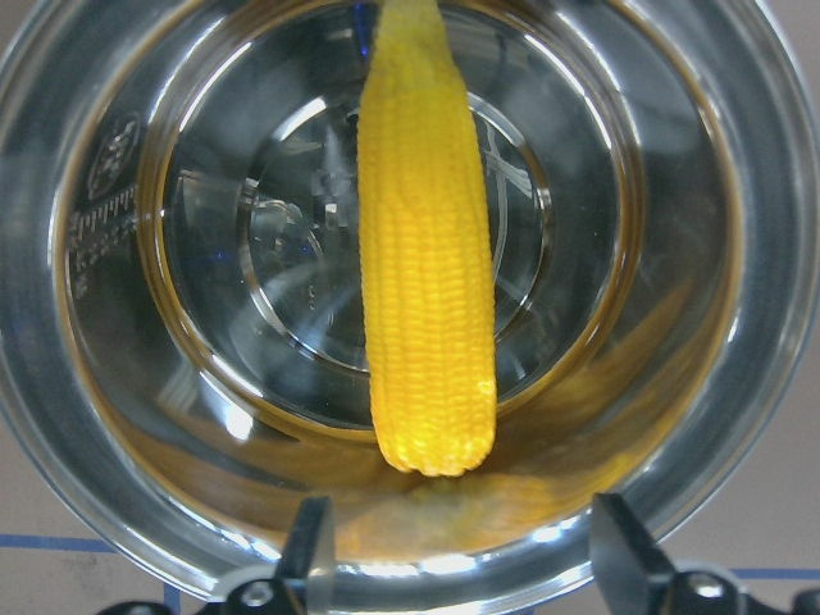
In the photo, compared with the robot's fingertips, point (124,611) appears lower.
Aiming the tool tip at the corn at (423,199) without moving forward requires 9 millimeters to the left and 90 millimeters up.
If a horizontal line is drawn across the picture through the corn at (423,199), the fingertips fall below it.
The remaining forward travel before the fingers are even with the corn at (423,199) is 41 millimeters.
